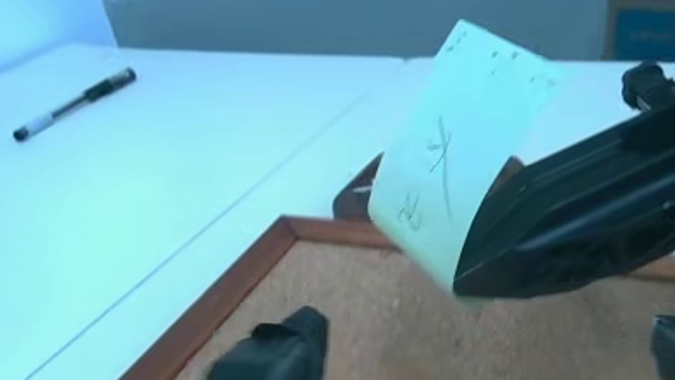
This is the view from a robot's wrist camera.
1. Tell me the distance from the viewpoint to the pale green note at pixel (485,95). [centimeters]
about 16.1 cm
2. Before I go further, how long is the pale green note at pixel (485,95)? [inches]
about 2.2 in
